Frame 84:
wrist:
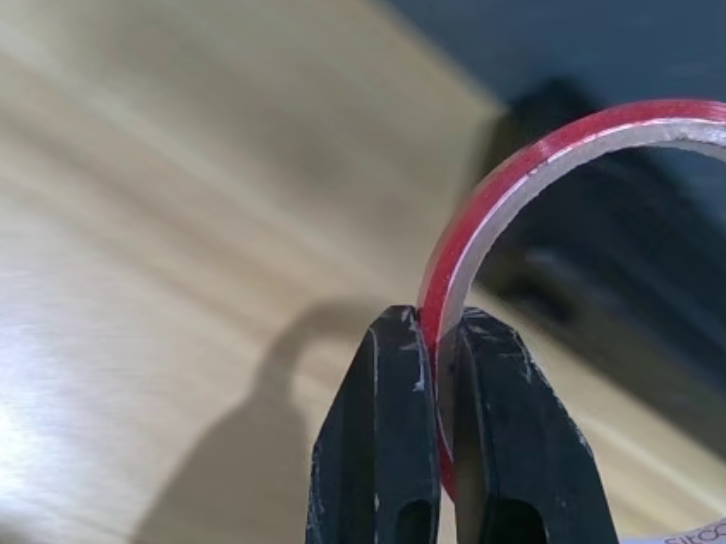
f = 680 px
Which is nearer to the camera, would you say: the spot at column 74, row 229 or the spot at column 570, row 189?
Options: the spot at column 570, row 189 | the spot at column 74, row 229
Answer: the spot at column 74, row 229
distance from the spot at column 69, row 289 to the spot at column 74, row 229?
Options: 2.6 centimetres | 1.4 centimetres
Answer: 1.4 centimetres
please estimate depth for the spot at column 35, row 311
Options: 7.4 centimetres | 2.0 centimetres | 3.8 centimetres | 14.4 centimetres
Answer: 14.4 centimetres
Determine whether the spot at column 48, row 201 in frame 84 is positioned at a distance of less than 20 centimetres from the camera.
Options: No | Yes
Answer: Yes
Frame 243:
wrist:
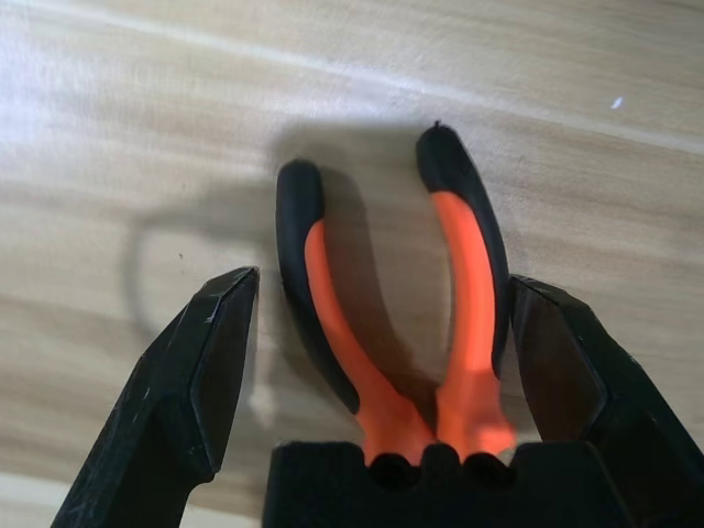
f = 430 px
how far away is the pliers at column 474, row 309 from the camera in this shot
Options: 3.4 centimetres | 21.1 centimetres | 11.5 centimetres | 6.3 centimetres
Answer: 11.5 centimetres
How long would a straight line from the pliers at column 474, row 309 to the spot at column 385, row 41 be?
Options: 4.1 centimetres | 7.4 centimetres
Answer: 7.4 centimetres
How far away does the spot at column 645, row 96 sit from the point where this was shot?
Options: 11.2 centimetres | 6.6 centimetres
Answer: 11.2 centimetres
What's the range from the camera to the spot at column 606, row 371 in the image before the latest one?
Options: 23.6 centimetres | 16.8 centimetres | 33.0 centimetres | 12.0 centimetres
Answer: 23.6 centimetres
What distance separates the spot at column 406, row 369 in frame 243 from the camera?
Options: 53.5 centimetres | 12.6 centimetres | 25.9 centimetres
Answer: 12.6 centimetres
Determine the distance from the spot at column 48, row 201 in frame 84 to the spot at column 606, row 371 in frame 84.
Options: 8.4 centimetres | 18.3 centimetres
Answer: 18.3 centimetres
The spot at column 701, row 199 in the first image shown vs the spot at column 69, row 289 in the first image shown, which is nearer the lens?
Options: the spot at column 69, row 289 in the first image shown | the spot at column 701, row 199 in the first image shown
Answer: the spot at column 69, row 289 in the first image shown
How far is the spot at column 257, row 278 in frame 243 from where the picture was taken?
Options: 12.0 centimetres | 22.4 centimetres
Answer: 12.0 centimetres
